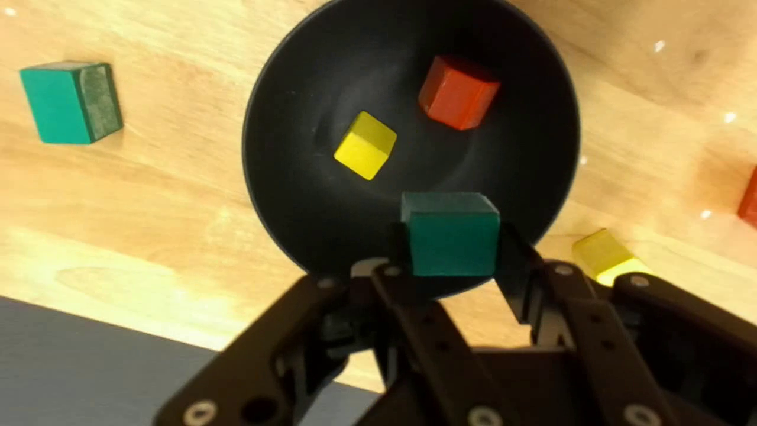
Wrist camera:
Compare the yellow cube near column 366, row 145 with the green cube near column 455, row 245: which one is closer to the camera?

The green cube.

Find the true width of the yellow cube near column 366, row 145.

2.9 centimeters.

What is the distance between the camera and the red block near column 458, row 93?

22.8 centimeters.

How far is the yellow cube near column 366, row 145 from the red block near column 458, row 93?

6.1 centimeters.

